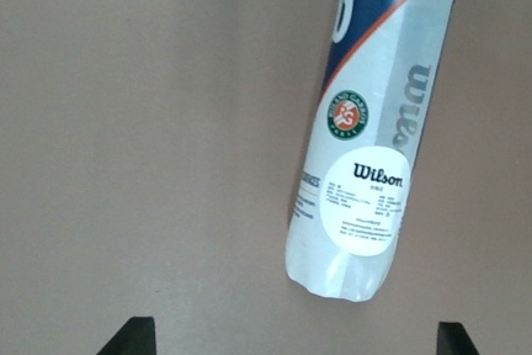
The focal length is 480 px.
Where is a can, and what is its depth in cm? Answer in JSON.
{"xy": [394, 6], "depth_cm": 28.3}
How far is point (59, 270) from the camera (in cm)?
34.0
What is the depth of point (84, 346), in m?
0.352
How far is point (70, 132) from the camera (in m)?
0.327
